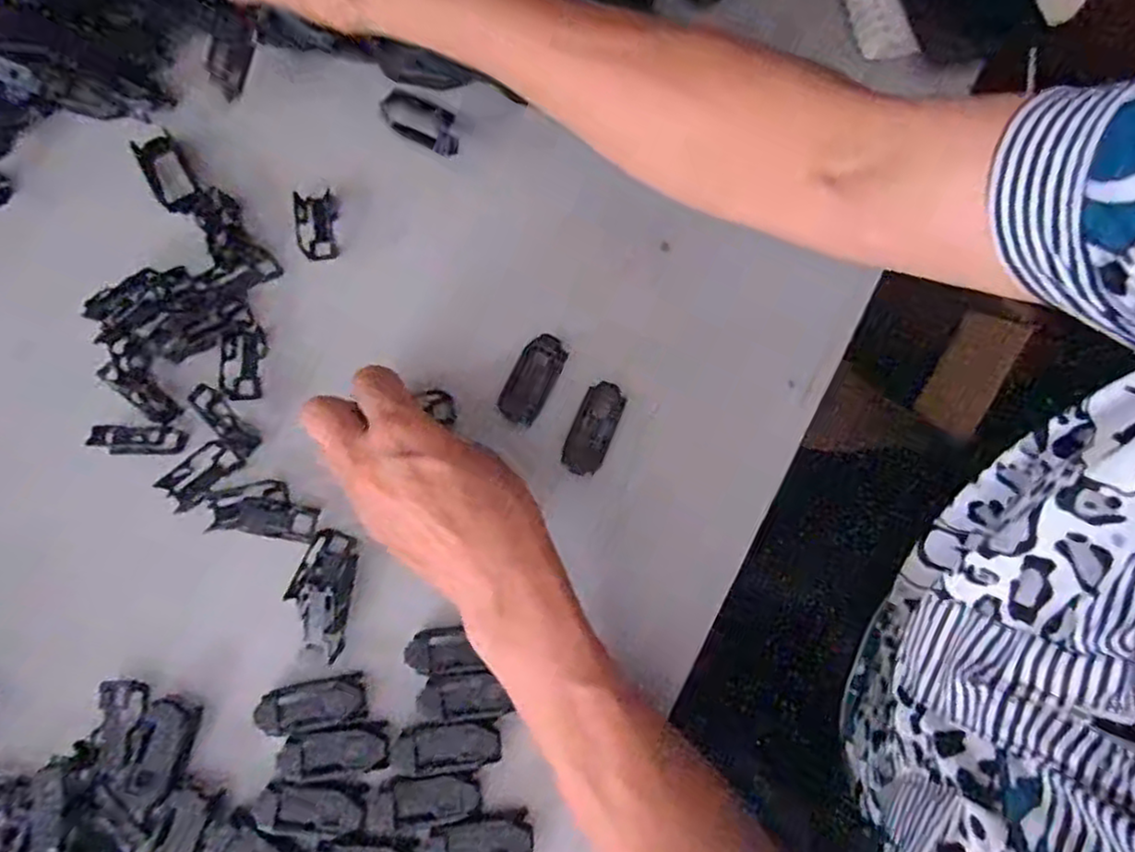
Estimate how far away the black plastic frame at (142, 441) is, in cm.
35.6
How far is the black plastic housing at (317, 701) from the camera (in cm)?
33.3
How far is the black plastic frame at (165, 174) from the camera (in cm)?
39.3
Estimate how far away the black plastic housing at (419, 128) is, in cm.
39.3
